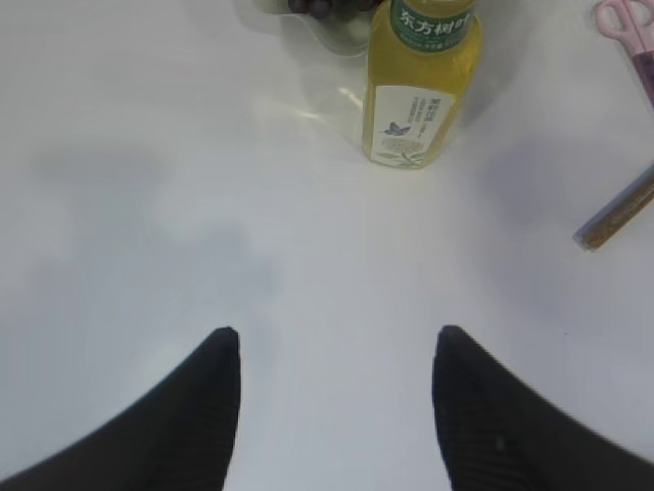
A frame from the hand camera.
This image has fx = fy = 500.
1. Which way does the pink scissors slide in the picture if it's pulled toward the bottle at (425, 41), left or right? Answer in JSON.
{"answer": "left"}
2. Suppose the lens is sharp at the distance of the bottle at (425, 41). Is the pink scissors blurry from being in front of the focus or behind the focus? Answer in JSON.
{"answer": "behind the focus"}
3. From the camera's view, which way, left or right, would the bottle at (425, 41) need to slide to meet the gripper? Answer in JSON.
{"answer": "left"}
4. After a pan to centre the pink scissors that goes twice as far as needed, on which side of centre does the pink scissors end up, right or left? Answer in JSON.
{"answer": "left"}
